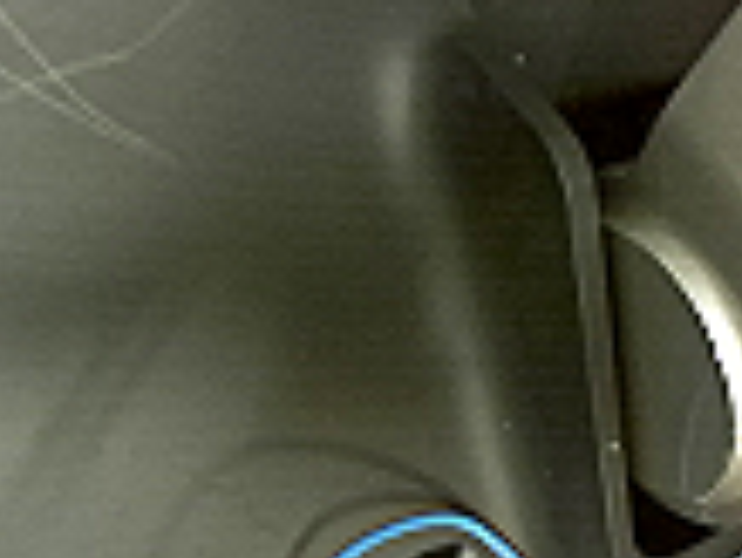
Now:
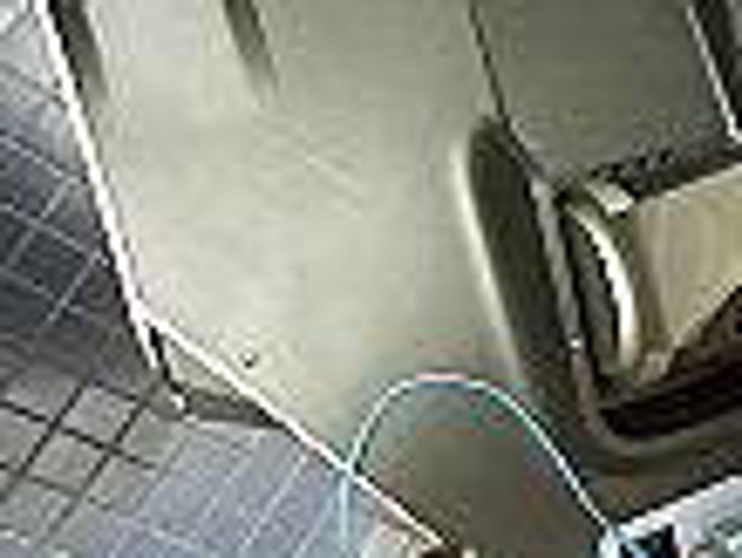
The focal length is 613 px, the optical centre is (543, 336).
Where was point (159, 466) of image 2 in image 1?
out of view
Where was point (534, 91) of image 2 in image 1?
out of view
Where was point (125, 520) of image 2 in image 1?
out of view
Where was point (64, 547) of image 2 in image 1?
out of view
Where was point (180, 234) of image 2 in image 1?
out of view
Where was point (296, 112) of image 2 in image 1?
out of view
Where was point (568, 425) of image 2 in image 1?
[574, 543]
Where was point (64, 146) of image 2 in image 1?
out of view
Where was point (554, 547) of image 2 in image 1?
out of view
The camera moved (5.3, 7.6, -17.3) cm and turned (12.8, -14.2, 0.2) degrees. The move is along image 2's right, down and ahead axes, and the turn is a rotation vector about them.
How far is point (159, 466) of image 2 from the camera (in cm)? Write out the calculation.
Same point in image 1: out of view, so can't triangulate
Depth ≈ 60.0 cm
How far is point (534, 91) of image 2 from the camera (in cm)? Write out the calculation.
Same point in image 1: out of view, so can't triangulate
Depth ≈ 41.7 cm
